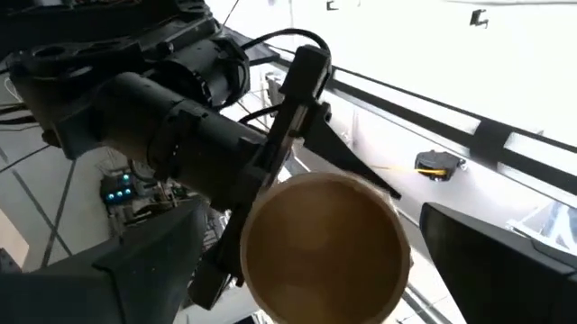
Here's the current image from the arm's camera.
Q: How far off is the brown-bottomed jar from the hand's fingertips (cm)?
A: The brown-bottomed jar is located 1.0 centimeters from the end effector's fingertips.
